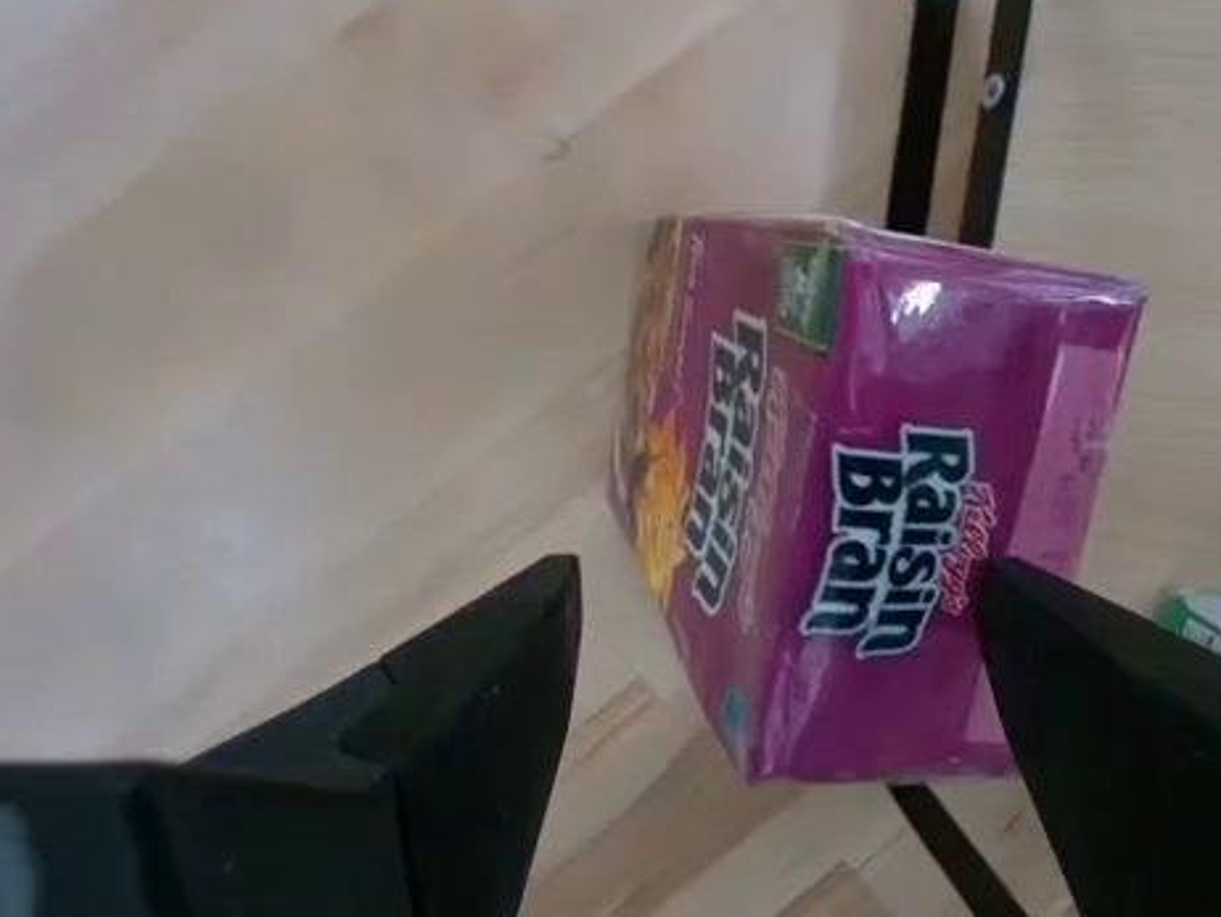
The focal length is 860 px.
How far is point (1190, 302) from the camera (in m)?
0.200
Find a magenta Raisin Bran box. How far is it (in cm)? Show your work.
Pixel: (876, 373)
Edges: (788, 775), (904, 235)
Apparent size = √((904 − 788)² + (775 − 235)²) = 552 px
True size ≈ 6.9 cm
Depth = focal length × true size ÷ apparent size = 860 × 6.9 ÷ 552 = 10.8 cm
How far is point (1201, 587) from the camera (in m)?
0.225
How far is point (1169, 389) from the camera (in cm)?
20.5
